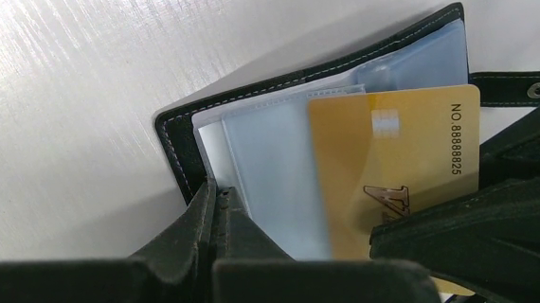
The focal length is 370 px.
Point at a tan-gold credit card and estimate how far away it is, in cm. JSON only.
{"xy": [398, 152], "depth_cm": 12.3}
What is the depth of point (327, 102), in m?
0.129
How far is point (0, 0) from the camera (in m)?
0.111
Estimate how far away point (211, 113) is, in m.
0.138
